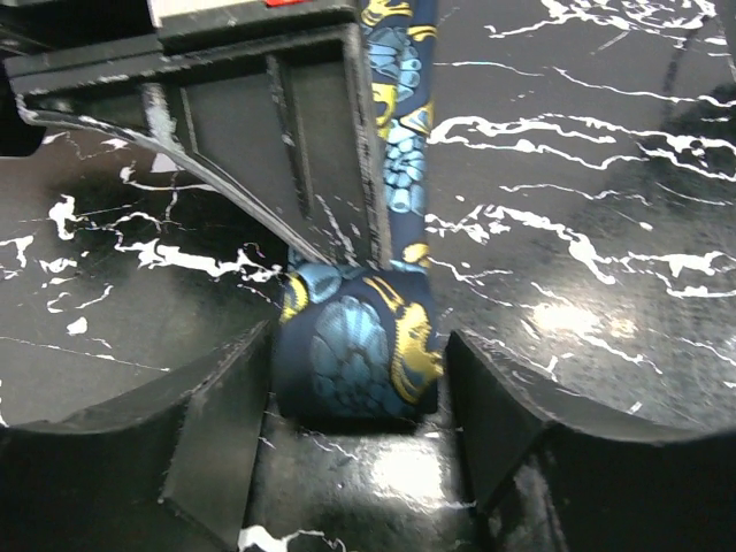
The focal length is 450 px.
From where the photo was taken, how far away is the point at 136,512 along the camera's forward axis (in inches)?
2.63

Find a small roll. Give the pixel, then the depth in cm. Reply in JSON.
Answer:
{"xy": [357, 346], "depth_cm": 11.9}

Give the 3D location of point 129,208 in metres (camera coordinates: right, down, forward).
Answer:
(-0.099, -0.030, 0.184)

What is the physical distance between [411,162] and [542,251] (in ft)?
0.201

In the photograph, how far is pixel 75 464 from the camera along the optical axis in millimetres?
52

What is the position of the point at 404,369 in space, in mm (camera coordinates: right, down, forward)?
(9, 24, 119)

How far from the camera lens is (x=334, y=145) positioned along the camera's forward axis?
0.429ft

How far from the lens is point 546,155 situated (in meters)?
0.196

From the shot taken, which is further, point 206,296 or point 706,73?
point 706,73

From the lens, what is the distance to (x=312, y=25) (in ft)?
0.364

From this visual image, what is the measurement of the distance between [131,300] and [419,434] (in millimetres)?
113

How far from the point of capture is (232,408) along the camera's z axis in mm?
107

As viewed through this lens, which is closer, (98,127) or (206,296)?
(98,127)

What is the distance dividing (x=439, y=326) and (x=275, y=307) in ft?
0.194

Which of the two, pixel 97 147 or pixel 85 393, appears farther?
pixel 97 147

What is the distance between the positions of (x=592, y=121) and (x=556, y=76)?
33mm

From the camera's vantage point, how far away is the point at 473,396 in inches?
5.04

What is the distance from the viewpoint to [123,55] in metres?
0.116
